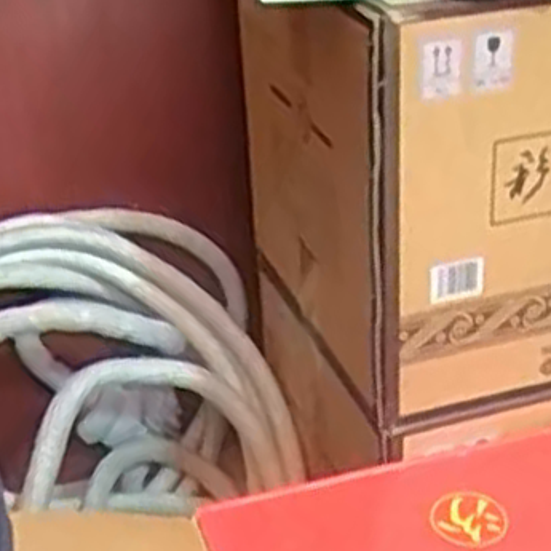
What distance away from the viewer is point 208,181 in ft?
3.542

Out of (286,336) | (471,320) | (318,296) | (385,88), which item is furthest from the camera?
(286,336)

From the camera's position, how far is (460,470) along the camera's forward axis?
818mm

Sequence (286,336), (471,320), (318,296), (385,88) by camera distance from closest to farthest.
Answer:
(385,88) < (471,320) < (318,296) < (286,336)

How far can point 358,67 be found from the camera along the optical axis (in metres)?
0.710

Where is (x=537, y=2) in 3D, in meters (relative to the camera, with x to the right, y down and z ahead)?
(0.162, -0.168, 0.678)

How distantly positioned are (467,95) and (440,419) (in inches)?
10.06

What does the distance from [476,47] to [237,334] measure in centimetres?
46.9

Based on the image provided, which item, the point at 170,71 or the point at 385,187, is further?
the point at 170,71

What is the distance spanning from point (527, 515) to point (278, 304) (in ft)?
1.110

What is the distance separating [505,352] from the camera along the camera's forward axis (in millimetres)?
821

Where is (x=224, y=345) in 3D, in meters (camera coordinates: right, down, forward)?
(-0.050, 0.069, 1.085)

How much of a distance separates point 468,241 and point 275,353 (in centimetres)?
34.8

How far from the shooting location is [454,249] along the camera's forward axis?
2.490ft

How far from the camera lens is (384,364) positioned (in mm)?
802

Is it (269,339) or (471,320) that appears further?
(269,339)

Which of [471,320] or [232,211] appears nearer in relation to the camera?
[471,320]

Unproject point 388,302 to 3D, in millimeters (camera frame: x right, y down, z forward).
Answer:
(80, 19, 774)

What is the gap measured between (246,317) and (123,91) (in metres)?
0.256

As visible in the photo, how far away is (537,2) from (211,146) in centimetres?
45.4

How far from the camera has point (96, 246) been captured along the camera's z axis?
1081mm

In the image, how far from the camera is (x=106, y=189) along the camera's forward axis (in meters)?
1.083

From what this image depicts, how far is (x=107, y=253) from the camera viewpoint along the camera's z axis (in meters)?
1.083
